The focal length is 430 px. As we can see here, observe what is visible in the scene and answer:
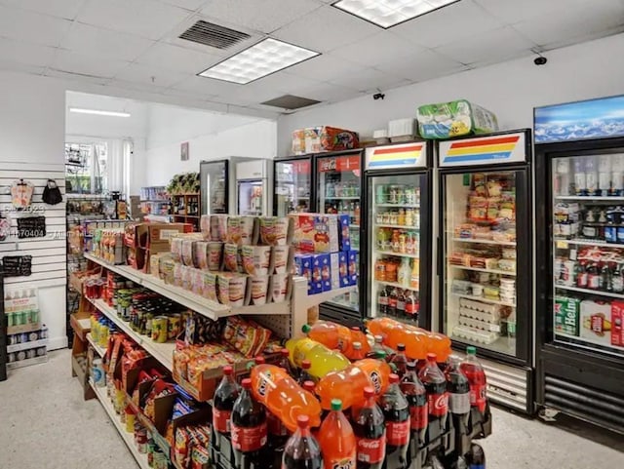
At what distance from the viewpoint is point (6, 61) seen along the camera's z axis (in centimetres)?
433

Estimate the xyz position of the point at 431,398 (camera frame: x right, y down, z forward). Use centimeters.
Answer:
(48, 66, 173)

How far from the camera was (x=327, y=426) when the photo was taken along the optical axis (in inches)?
54.6

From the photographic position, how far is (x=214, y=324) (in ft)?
8.01

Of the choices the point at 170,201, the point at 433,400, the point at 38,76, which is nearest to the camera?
the point at 433,400

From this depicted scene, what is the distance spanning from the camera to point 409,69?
14.4ft

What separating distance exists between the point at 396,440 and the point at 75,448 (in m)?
2.61

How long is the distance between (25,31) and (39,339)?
3125 millimetres

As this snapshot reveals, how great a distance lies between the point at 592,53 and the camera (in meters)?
3.50

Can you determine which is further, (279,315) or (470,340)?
(470,340)

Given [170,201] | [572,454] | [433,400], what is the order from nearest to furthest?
[433,400], [572,454], [170,201]

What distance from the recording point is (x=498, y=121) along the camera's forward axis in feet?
13.4

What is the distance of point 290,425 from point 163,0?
288cm

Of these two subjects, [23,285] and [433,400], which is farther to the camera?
[23,285]

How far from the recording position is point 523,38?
3529 millimetres

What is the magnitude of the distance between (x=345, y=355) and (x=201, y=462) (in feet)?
2.78

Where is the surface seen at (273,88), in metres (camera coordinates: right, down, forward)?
(-0.47, -1.77, 5.19)

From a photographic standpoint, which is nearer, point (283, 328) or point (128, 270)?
point (283, 328)

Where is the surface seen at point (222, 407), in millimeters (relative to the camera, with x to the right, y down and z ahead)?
(-342, 661, 1642)

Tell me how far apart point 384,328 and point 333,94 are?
3.89 metres

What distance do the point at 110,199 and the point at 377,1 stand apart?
219 inches

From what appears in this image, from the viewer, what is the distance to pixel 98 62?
430 cm

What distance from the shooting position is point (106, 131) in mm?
10625
